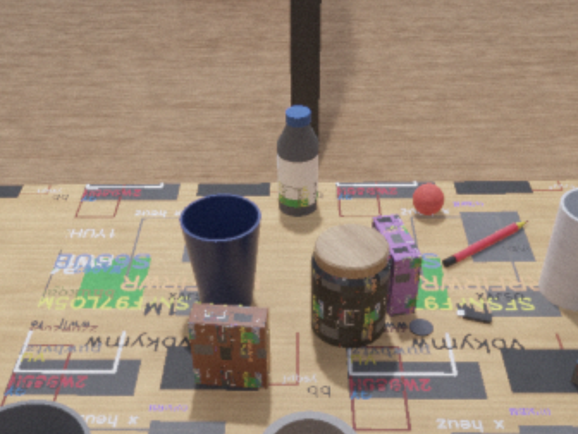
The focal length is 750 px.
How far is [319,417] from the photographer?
0.680 meters

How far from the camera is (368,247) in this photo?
2.449ft

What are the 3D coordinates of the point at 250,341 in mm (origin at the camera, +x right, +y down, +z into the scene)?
(-36, 117, 703)

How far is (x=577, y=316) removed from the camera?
2.703ft

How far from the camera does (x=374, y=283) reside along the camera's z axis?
2.407ft

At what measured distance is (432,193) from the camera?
955 millimetres

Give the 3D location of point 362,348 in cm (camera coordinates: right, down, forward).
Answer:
(7.7, 13.8, 78.5)

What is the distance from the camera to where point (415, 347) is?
0.787m

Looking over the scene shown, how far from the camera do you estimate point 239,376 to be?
0.732 meters

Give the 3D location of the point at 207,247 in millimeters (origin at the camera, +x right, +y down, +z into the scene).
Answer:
(-83, 30, 759)

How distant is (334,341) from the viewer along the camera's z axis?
0.777 meters

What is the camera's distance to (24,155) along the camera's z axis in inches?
96.91
